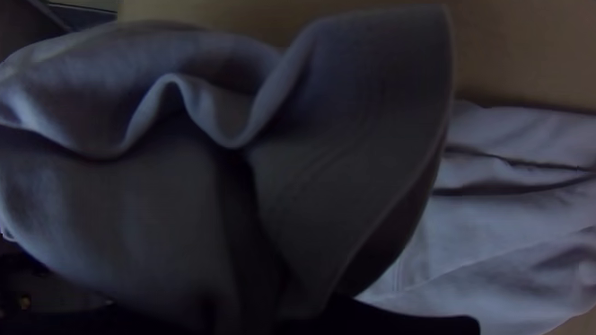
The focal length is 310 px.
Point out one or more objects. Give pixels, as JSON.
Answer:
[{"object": "shirt", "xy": [100, 207]}]

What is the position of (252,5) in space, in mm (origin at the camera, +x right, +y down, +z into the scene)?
(-30, -128, 219)

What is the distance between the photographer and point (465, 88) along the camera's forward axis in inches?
8.38

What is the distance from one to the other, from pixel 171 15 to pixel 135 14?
0.037 m

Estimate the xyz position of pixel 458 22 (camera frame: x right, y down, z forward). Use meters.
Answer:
(0.143, -0.125, 0.220)

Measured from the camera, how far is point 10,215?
0.051 m

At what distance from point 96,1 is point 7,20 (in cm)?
13.1

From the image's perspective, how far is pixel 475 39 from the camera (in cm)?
21.9

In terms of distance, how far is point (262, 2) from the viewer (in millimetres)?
220

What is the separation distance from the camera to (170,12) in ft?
0.734

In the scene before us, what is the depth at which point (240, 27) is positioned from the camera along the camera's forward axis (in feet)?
0.709

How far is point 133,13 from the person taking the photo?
0.735ft

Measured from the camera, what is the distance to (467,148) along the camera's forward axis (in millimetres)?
206
